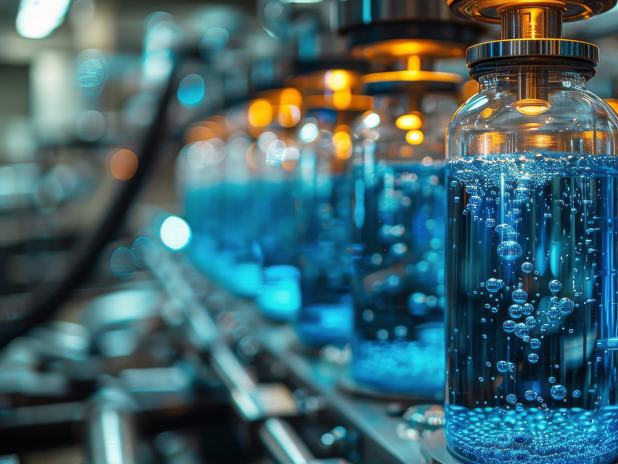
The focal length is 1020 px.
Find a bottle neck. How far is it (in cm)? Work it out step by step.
Pixel: (530, 79)
Opposite edges: (478, 81), (584, 78)
Span in the image = √((584 - 478)² + (81 - 78)²) = 106 px
Physical span ≈ 4.6 cm
Distance from the camera = focal length × physical span / span in the image = 1020 × 4.6 / 106 = 44.3 cm
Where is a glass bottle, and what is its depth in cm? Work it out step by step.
Pixel: (400, 232)
Opposite edges: (395, 393), (423, 42)
Span in the image = √((423 - 395)² + (393 - 42)²) = 352 px
Physical span ≈ 22.9 cm
Distance from the camera = focal length × physical span / span in the image = 1020 × 22.9 / 352 = 66.4 cm
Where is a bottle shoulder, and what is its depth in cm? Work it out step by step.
Pixel: (551, 119)
Opposite edges: (455, 113), (616, 113)
Span in the image = 616 - 455 = 161 px
Physical span ≈ 7.0 cm
Distance from the camera = focal length × physical span / span in the image = 1020 × 7.0 / 161 = 44.3 cm
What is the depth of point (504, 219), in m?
0.446
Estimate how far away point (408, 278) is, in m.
0.668
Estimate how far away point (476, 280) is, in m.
0.458
